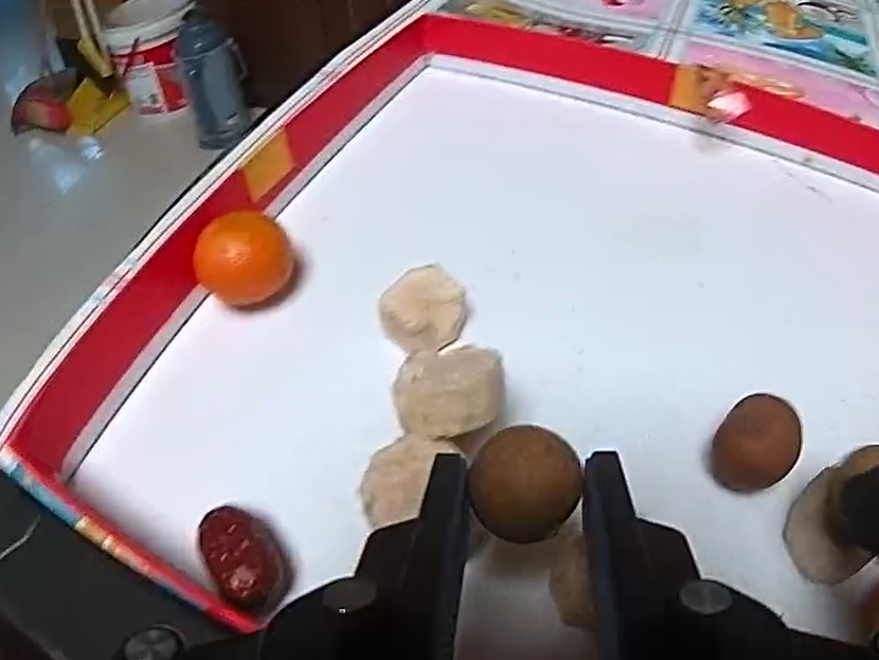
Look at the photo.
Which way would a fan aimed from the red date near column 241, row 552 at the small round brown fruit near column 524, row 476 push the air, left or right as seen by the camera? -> Right.
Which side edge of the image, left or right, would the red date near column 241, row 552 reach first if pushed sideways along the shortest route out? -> Left.
